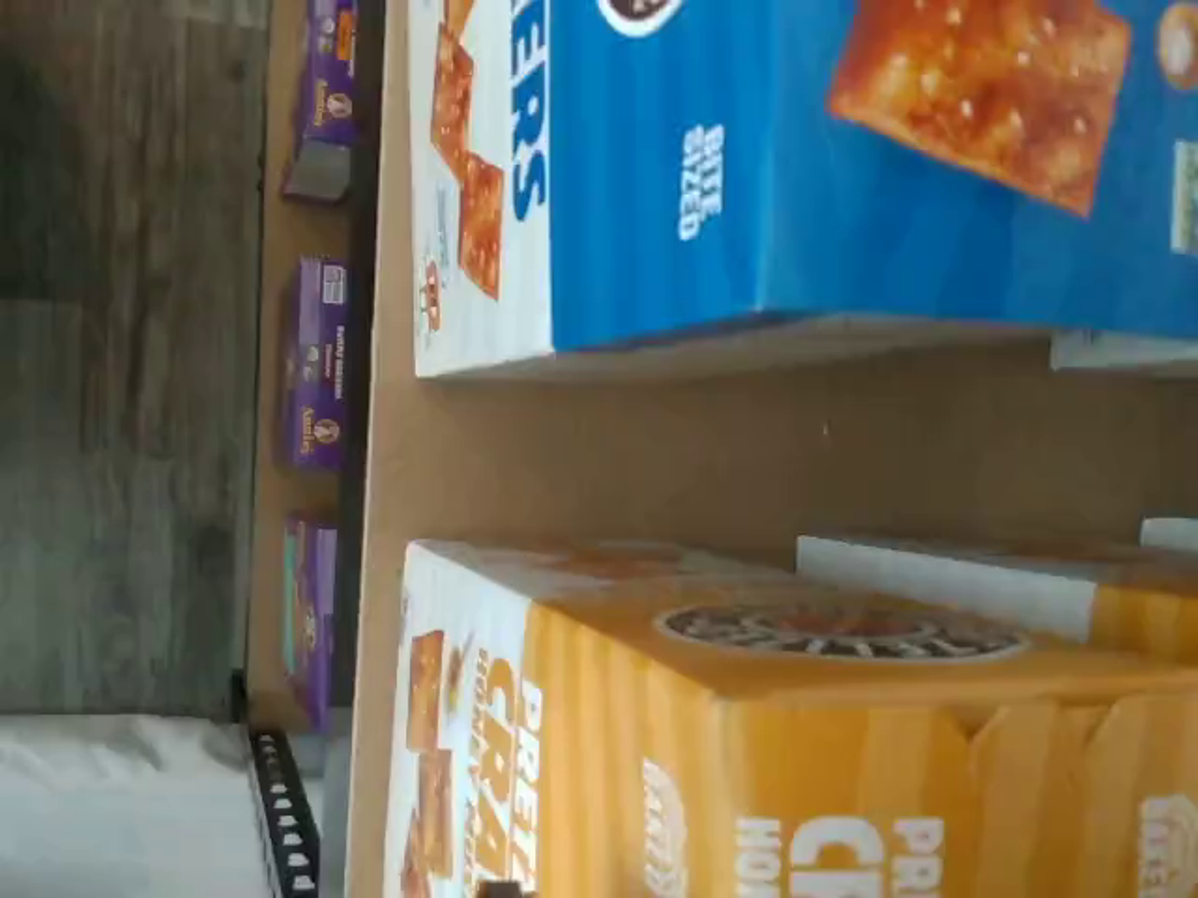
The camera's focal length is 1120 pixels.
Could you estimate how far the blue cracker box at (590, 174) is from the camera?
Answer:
roughly 0.179 m
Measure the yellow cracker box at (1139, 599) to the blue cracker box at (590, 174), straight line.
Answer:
roughly 0.142 m
